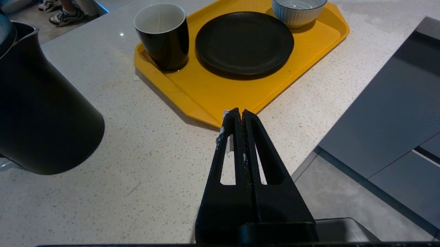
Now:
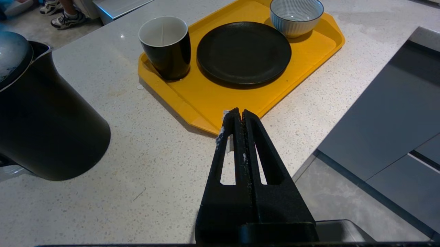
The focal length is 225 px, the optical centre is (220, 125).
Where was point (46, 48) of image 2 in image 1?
[32, 30]
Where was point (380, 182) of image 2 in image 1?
[383, 180]
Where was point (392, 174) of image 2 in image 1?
[395, 172]
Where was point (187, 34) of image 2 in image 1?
[184, 21]
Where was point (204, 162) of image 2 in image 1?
[202, 155]
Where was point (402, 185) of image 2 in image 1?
[406, 182]
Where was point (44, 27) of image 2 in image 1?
[43, 24]
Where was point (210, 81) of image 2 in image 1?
[209, 71]
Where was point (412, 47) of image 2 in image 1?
[419, 38]
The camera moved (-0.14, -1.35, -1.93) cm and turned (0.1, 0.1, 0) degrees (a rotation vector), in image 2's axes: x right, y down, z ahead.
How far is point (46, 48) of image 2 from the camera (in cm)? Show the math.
Same point in image 1: (32, 30)
Lens distortion: small
Corrected for the turn = (32, 30) rotated by (-0.1, -0.1, 0) degrees = (31, 30)
Disparity in y = 30 - 48 = -18 px
Pixels from centre = 30 - 125 = -95 px
Depth = (focal length × move down - pixels from centre × move ahead) / disparity = (225 × (-1.35) - (-95) × (-1.93)) / (-18) = (-303.75 - 183.35) / (-18) = -487.1 / (-18) = 27.1 cm
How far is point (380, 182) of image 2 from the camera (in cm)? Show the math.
Same point in image 1: (383, 180)
Lens distortion: small
Corrected for the turn = (383, 180) rotated by (-0.1, -0.1, 0) degrees = (382, 180)
Disparity in x = 382 - 380 = 2 px, too small to triangulate
Estimated depth ≈ 99.5 cm
